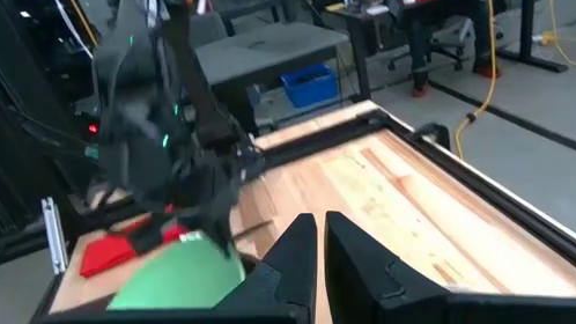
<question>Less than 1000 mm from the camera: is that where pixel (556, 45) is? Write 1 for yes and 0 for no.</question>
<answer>0</answer>
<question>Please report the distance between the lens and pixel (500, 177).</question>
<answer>roughly 187.5 cm</answer>
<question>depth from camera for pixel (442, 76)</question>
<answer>roughly 311.9 cm</answer>
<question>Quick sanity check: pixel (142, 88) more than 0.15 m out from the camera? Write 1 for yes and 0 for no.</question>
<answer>1</answer>
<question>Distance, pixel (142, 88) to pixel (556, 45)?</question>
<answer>roughly 358.7 cm</answer>
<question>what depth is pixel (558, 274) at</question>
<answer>roughly 44.5 cm</answer>
